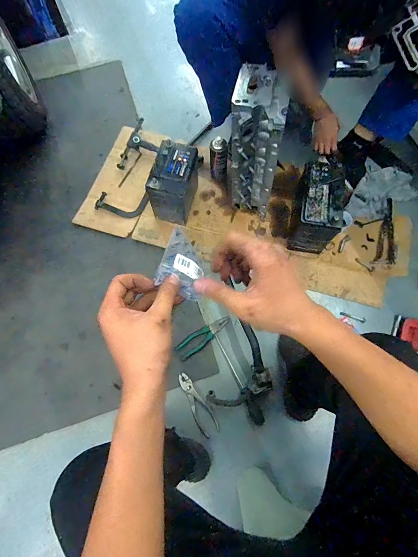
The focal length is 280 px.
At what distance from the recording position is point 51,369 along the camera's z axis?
93.4cm

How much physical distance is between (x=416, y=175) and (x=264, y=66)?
70.4cm

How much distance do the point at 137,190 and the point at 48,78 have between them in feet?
2.67

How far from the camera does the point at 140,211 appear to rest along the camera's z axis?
108.0 cm

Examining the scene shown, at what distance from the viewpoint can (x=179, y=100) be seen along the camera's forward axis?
50.27 inches

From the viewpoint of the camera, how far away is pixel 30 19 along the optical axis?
56.41 inches

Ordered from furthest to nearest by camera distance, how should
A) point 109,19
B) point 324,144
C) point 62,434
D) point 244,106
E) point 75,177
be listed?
point 109,19 > point 75,177 > point 324,144 > point 62,434 > point 244,106

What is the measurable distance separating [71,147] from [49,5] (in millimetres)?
1010

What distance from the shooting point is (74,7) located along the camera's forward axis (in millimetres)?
1560

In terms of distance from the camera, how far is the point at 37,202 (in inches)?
42.44

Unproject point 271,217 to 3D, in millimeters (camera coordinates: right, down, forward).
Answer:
(238, -230, 1075)

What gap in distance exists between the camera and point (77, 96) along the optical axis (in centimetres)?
134.5

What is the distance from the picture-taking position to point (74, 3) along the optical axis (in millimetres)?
1569

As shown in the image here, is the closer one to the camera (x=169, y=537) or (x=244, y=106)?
(x=169, y=537)

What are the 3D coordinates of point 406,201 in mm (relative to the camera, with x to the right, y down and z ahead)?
(730, -284, 1049)

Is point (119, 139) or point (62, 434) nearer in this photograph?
point (62, 434)

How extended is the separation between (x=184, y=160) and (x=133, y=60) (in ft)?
2.89

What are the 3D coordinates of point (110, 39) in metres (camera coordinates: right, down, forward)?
(-0.509, -1.240, 1.472)

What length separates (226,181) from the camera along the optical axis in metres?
1.07

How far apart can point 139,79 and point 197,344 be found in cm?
125.8

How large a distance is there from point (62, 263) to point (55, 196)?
0.875ft

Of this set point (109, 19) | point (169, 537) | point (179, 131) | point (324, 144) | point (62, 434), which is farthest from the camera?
point (109, 19)

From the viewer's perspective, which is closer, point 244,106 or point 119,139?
point 244,106
